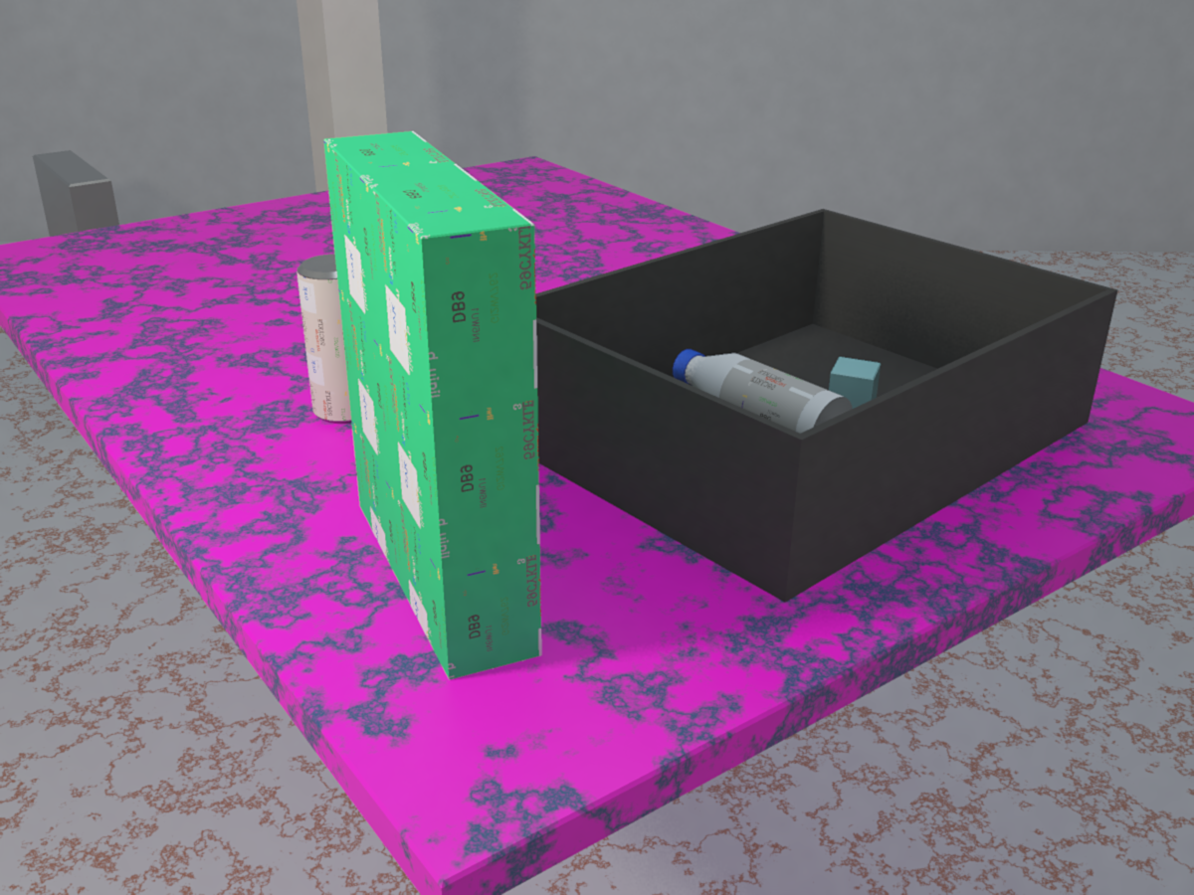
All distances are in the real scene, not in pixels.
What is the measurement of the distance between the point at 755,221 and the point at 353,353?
3.045m

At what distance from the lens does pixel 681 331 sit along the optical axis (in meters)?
1.062

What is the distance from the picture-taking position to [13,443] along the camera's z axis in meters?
2.522

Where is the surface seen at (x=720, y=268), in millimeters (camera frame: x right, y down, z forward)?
(112, -162, 1068)

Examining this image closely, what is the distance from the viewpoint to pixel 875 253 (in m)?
1.112

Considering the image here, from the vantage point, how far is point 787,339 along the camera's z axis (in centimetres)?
115.9

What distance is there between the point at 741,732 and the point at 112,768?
1285 millimetres

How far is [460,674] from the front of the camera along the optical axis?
699 millimetres

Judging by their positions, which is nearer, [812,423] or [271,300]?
[812,423]

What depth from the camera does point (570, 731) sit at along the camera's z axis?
66.0 centimetres

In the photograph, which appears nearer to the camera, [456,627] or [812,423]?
[456,627]

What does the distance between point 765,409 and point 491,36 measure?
9.140ft

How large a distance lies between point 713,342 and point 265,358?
423 mm

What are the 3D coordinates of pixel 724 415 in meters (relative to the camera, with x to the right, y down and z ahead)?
(0.082, -0.021, 0.759)

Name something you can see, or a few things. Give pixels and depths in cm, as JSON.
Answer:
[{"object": "block", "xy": [855, 380], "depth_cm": 99.7}]

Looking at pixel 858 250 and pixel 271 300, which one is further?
pixel 271 300

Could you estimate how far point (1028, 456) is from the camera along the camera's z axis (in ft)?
3.119

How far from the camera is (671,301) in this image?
3.405ft
